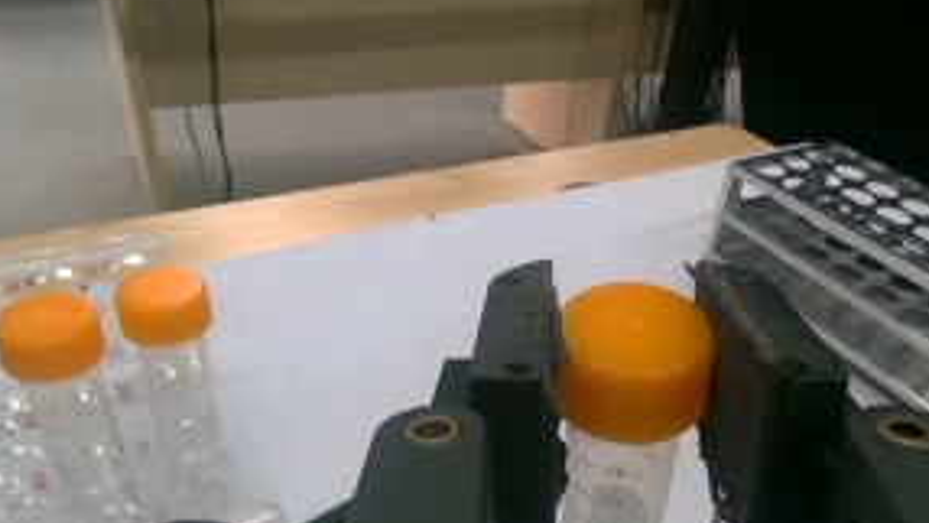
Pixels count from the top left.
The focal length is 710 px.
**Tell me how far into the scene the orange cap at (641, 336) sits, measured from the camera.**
That's 9.9 centimeters.

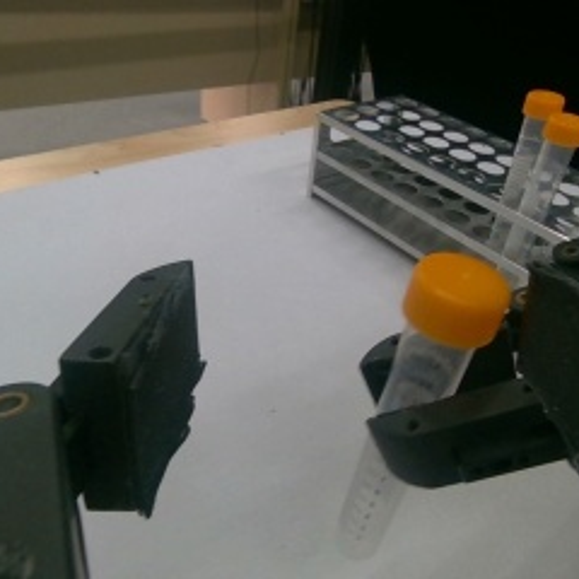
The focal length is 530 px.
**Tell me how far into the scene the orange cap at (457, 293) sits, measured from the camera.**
That's 10.6 centimeters.

